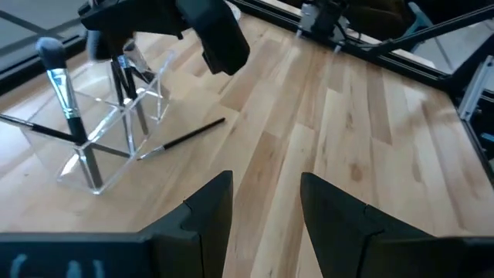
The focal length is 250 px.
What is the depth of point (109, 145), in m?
0.301
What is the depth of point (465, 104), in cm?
57.0
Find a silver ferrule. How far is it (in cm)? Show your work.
Location: (59, 76)
Endpoints: (56, 69), (72, 117)
Size in pixels = √((72 - 56)² + (117 - 69)²) = 51 px
Actual size ≈ 4.0 cm
Distance = focal length · actual size / size in pixels = 250 · 4.0 / 51 = 19.6 cm
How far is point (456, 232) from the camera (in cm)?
34.3
